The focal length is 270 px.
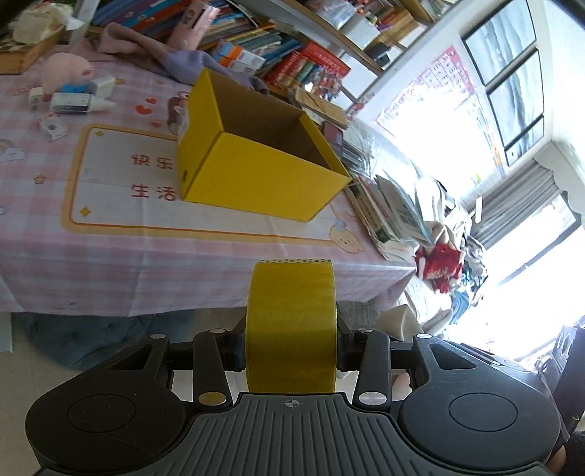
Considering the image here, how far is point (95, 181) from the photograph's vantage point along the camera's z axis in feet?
0.865

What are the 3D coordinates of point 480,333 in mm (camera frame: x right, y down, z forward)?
(2799, 1214, 3294)

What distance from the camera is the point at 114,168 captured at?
0.292 meters

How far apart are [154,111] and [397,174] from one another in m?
1.333

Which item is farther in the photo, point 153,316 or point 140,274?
point 153,316

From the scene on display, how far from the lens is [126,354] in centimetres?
7.6

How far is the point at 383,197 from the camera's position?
26.96 inches

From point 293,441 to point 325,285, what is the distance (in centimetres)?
7.8

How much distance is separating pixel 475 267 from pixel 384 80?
2.482 meters

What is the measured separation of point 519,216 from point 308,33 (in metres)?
3.479

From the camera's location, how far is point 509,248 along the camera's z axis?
9.466 feet

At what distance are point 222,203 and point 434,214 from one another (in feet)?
6.172

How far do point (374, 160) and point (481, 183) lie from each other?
2132 mm

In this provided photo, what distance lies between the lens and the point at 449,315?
168.2 cm

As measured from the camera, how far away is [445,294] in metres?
1.744

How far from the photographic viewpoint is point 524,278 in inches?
111.07

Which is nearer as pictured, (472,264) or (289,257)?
(289,257)

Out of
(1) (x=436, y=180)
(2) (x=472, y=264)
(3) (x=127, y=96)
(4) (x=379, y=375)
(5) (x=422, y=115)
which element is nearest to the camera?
(4) (x=379, y=375)

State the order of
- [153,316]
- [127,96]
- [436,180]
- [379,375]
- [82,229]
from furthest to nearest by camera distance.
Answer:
[436,180], [153,316], [127,96], [82,229], [379,375]

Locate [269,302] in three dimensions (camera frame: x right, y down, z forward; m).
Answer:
(-0.010, 0.021, 0.114)

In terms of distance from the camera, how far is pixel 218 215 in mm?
367

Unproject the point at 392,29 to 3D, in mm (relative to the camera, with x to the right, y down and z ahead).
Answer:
(341, -777, 671)

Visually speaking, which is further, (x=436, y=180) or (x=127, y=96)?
(x=436, y=180)
